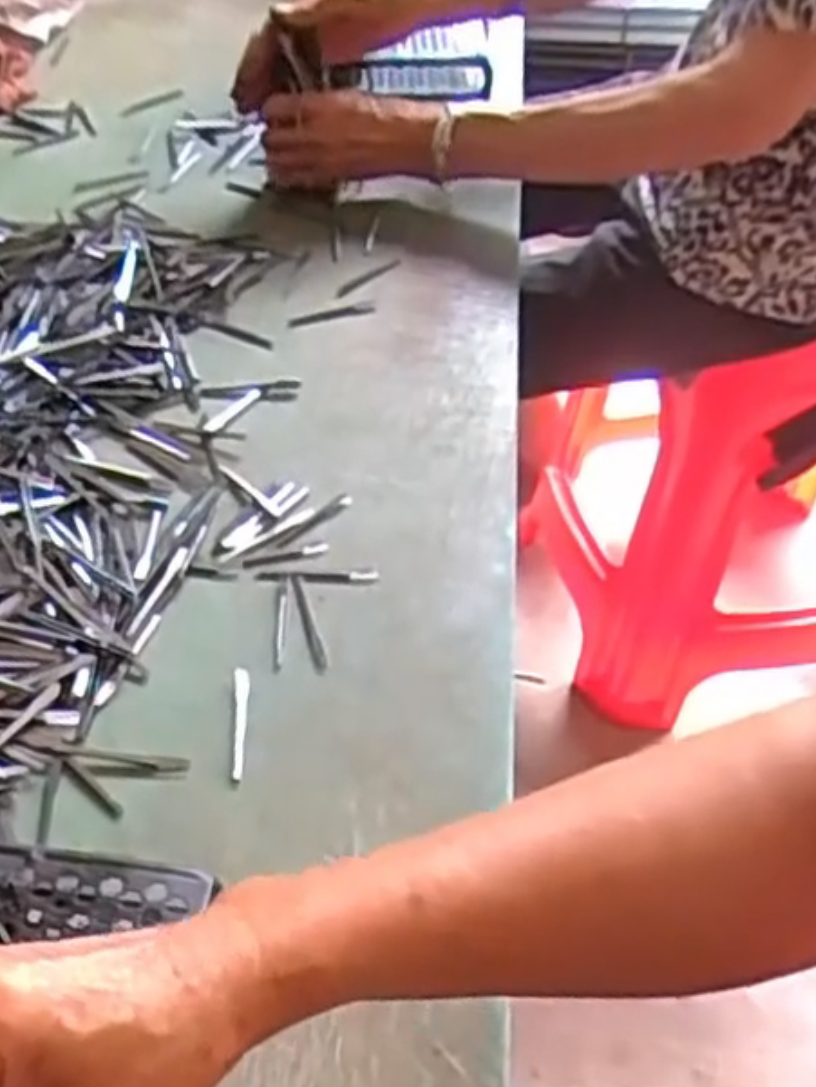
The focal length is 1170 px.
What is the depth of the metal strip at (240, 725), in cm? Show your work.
Edges: (241, 666), (239, 784)
Actual size ≈ 5.8 cm
Apparent size = sqrt((241 - 239)^2 + (784 - 666)^2) = 118 px
Distance = focal length * actual size / apparent size = 1170 * 5.8 / 118 = 57.5 cm
